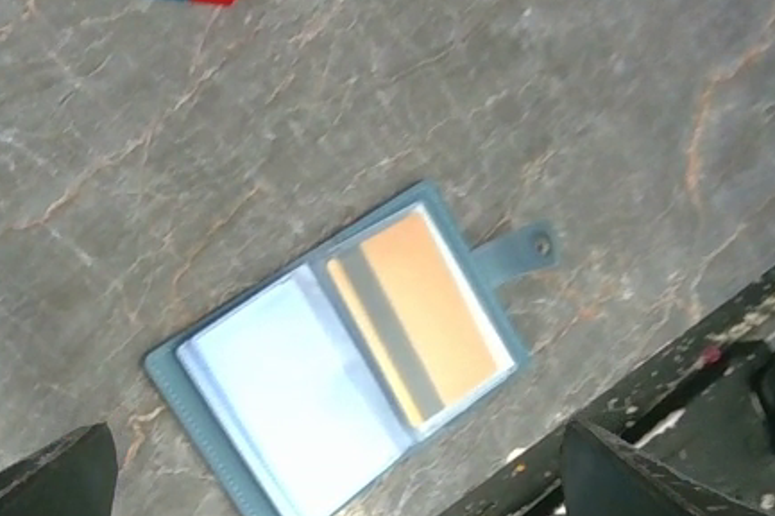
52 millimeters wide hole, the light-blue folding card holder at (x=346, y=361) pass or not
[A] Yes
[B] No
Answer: [B] No
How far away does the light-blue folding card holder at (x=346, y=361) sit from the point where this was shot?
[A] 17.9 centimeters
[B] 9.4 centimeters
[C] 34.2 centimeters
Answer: [C] 34.2 centimeters
